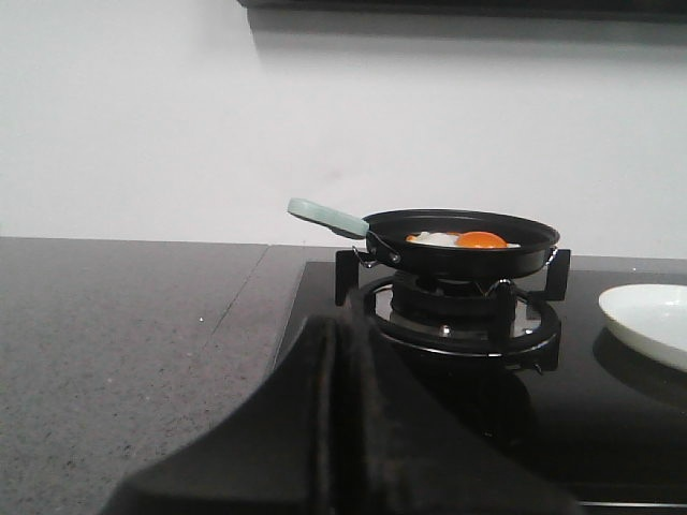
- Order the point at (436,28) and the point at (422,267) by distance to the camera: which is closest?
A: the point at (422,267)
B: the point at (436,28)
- A
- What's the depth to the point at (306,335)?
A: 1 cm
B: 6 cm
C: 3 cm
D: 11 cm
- D
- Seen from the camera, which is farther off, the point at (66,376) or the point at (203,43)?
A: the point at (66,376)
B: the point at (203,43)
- B
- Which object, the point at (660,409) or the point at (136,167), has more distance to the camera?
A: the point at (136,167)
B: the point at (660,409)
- A
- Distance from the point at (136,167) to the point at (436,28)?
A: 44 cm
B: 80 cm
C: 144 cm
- A
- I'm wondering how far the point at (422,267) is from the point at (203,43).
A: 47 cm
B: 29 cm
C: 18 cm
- A
